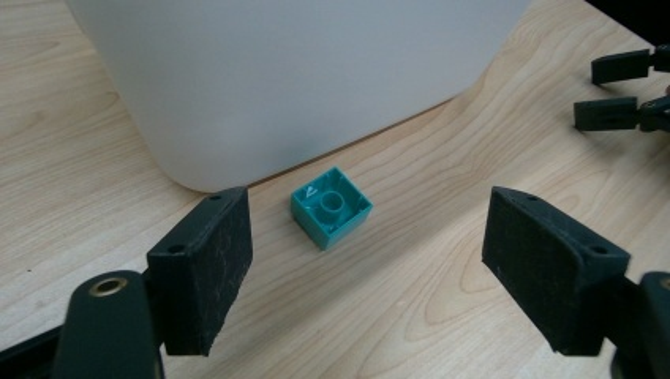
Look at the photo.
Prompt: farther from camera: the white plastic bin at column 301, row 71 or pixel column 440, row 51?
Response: pixel column 440, row 51

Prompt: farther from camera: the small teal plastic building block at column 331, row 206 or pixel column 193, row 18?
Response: small teal plastic building block at column 331, row 206

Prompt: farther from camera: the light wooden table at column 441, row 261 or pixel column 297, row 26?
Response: light wooden table at column 441, row 261

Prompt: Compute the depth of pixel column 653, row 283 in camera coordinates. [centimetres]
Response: 6.0

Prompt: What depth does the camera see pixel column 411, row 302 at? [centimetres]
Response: 18.4

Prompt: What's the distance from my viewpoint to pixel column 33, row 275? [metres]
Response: 0.159

